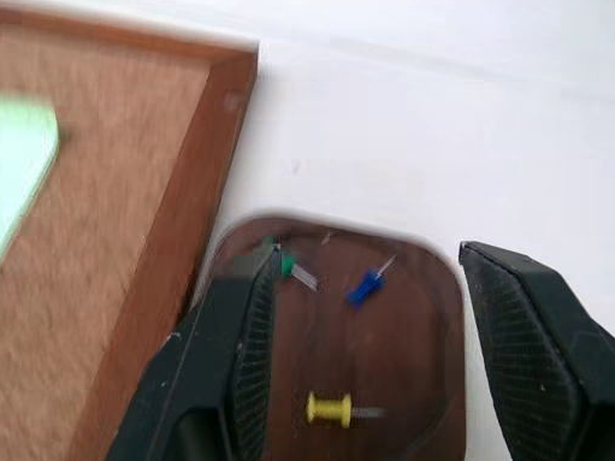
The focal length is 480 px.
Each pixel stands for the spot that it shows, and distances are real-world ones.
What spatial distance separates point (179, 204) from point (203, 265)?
0.083ft

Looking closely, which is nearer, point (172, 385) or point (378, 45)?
point (172, 385)

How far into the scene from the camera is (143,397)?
0.063 m

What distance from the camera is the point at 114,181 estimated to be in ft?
0.600

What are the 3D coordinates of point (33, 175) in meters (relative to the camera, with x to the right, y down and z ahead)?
(-0.103, -0.021, 0.179)

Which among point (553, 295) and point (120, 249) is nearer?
point (553, 295)

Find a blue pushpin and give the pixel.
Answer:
[365,284]

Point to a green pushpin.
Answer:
(289, 266)

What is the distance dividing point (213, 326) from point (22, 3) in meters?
0.268

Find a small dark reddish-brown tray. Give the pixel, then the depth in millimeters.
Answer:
(425,433), 149 millimeters

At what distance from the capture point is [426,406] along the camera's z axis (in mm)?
154

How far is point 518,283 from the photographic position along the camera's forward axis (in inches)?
2.94

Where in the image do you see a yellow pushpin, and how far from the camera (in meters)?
(330, 411), 0.150 meters

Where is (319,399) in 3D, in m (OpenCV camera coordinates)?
(0.004, 0.054, 0.152)

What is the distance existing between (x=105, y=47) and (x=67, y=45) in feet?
0.055

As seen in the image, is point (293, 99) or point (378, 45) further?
point (378, 45)

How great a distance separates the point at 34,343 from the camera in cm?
14.6

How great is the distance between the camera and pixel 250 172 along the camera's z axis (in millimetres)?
208

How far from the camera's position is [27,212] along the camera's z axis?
171mm

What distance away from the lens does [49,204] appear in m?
0.174

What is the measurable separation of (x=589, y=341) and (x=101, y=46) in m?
0.232
